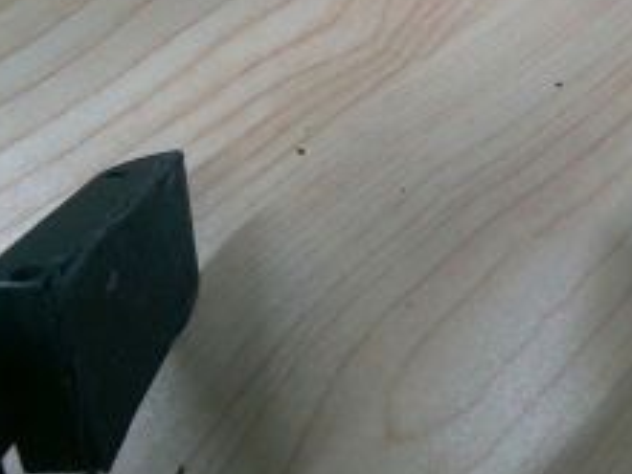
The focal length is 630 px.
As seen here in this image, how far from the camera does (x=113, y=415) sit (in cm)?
7.6

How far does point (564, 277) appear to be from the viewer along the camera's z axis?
0.325ft

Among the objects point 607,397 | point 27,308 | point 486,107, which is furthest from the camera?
point 486,107

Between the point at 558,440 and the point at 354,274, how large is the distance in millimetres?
40

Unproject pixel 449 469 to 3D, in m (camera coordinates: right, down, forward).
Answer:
(0.020, 0.034, 0.091)

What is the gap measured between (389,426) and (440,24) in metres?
0.076

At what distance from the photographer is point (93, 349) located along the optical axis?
0.072 meters

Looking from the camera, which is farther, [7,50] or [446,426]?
[7,50]

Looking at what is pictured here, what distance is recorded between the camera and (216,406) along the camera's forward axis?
98 mm

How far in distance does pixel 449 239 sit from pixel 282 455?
4.3 cm

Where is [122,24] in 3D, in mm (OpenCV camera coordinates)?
(-38, -42, 127)

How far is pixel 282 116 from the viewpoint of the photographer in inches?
4.56

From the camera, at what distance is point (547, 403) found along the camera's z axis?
0.092 meters

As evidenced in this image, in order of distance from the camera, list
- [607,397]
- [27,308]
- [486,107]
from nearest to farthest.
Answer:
[27,308] < [607,397] < [486,107]

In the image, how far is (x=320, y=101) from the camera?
11.6cm

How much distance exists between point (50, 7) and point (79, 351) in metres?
0.089

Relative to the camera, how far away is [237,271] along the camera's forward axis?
0.347 feet

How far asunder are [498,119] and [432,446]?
0.191 ft

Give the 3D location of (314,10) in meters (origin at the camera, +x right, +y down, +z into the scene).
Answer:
(0.000, -0.046, 0.124)

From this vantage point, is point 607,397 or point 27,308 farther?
point 607,397

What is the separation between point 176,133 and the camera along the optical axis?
0.117 metres

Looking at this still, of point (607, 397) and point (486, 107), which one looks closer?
point (607, 397)

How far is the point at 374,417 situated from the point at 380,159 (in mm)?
44
